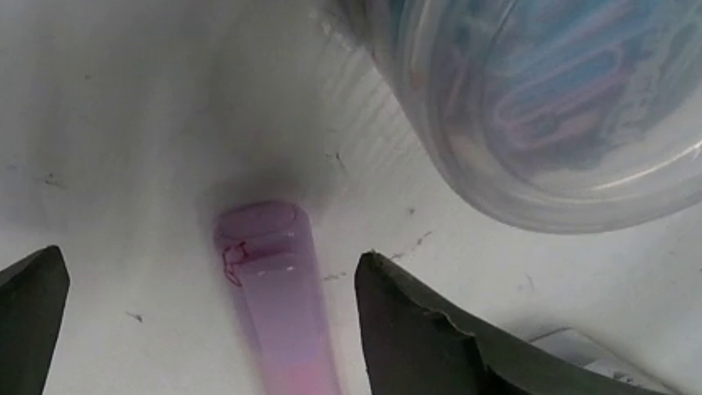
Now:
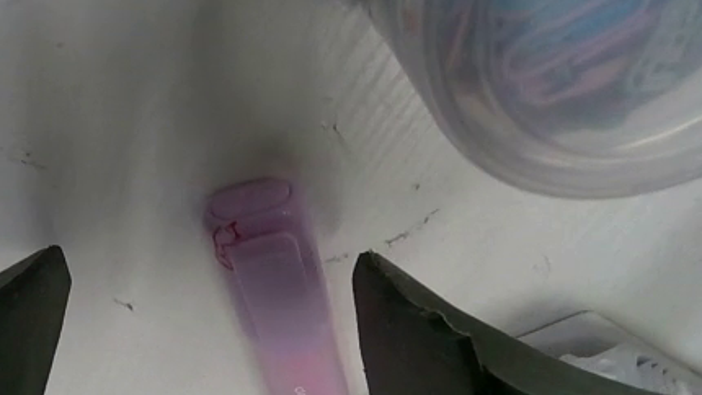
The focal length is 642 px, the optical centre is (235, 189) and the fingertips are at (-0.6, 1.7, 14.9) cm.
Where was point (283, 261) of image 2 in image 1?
[286, 280]
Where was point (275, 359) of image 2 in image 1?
[275, 370]
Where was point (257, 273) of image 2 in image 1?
[262, 290]
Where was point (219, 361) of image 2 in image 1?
[221, 371]
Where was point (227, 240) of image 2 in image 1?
[236, 259]
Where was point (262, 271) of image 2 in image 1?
[267, 288]
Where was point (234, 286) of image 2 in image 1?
[240, 301]
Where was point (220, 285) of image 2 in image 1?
[226, 300]
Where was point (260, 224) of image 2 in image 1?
[267, 244]
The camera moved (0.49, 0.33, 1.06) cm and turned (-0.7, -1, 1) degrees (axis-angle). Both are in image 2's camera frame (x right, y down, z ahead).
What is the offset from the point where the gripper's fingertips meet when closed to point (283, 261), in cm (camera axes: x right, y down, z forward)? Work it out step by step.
Match in image 1: (286, 280)
Lens distortion: small
Corrected for the turn = (286, 280) rotated by (0.7, 1, -1) degrees = (299, 271)
Disparity in x = 299 - 283 = 16 px
Pixels from centre = 299 - 235 = 64 px
Depth = (focal length * move right - pixels from centre * move ahead) / disparity = (642 * 0.49 - 64 * 1.06) / 16 = (314.58 - 67.84) / 16 = 246.74 / 16 = 15.4 cm
Right of the camera = (x - centre x) * depth / focal length = (283 - 235) * 15.4 / 642 = 1.2 cm
Down from the camera = (y - centre y) * depth / focal length = (261 - 189) * 15.4 / 642 = 1.7 cm
Offset = (right, down, depth) - fingertips = (1.2, 1.7, 15.4) - (-0.6, 1.7, 14.9) = (1.8, 0.0, 0.5) cm
Would closing now pinch that exact spot? yes
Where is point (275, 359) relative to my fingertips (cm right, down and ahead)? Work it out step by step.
Match in image 1: (275, 370)
Lens distortion: small, but the point shifts too little to triangulate reliably
Depth ~ 16.6 cm
Right of the camera = (x - centre x) * depth / focal length = (275 - 235) * 16.6 / 642 = 1.0 cm
Down from the camera = (y - centre y) * depth / focal length = (359 - 189) * 16.6 / 642 = 4.4 cm
Offset = (right, down, depth) - fingertips = (1.0, 4.4, 16.6) - (-0.6, 1.7, 14.9) = (1.6, 2.7, 1.7) cm
Would closing now pinch that exact spot? no
